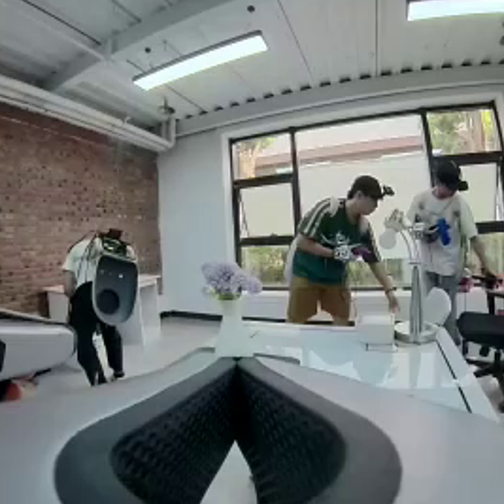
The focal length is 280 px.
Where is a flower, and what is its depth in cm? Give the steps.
Location: (229, 280)
Edge pixels: (206, 281), (259, 281)
Size in the image = 259 - 206 = 53 px
True size ≈ 12.7 cm
Depth = focal length · true size / size in the image = 280 · 12.7 / 53 = 67.1 cm
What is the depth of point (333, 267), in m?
1.859
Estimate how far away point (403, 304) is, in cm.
289.1
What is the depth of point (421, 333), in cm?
81.4
